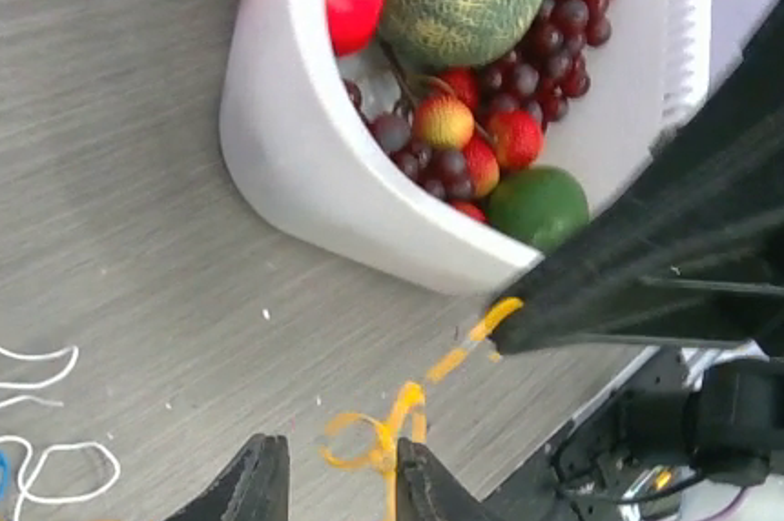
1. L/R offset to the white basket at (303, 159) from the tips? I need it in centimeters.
It's 1.9 cm left.
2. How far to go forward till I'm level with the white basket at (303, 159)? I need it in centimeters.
Looks like 20.7 cm.
